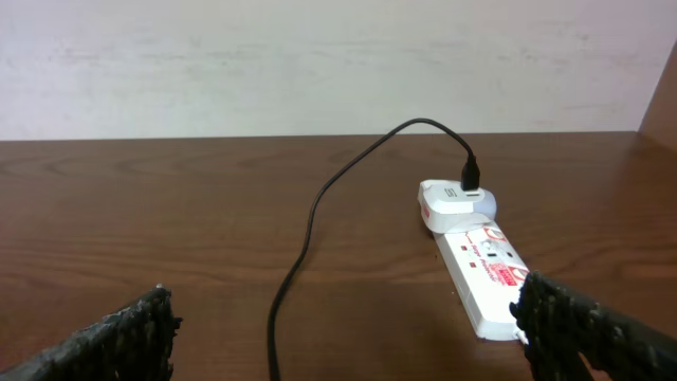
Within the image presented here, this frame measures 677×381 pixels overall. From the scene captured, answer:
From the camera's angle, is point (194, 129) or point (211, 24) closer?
point (211, 24)

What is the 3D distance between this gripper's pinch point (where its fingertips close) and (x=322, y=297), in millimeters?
219

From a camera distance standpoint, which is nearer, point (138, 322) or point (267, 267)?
point (138, 322)

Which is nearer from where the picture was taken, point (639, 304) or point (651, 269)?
point (639, 304)

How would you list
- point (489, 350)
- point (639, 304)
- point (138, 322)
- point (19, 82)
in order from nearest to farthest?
1. point (138, 322)
2. point (489, 350)
3. point (639, 304)
4. point (19, 82)

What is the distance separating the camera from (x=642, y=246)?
357mm

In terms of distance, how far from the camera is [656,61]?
0.564 m

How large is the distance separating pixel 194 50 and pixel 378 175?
0.351 metres

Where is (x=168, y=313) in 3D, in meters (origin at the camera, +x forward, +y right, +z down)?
(0.093, -0.046, 0.034)

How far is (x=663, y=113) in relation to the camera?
1.883 ft

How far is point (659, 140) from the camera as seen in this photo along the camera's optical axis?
57.7cm

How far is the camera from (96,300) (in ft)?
0.998

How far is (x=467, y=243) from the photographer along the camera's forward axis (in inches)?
12.67

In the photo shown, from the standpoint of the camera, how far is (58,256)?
353 millimetres

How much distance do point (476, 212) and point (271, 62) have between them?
0.398 m

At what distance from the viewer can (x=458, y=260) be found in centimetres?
30.6

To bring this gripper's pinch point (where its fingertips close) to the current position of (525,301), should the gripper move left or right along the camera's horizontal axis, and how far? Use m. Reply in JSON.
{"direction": "right", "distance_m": 0.048}

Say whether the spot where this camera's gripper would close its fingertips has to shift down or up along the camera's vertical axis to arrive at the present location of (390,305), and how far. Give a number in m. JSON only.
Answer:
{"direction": "down", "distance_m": 0.066}

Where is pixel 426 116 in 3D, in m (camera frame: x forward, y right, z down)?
(0.608, 0.162, -0.128)

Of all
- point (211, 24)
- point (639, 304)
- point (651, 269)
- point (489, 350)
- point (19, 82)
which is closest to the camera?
point (489, 350)

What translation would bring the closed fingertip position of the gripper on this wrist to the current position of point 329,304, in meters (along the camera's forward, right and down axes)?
(0.204, -0.005, 0.066)

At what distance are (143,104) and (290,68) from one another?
26.1cm

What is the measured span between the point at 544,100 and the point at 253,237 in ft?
1.791

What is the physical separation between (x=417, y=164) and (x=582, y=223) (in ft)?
0.712

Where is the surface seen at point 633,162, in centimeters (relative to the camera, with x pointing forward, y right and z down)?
(51.1, 44.8, -4.0)

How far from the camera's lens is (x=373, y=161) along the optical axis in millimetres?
526

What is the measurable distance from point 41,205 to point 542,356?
554 mm
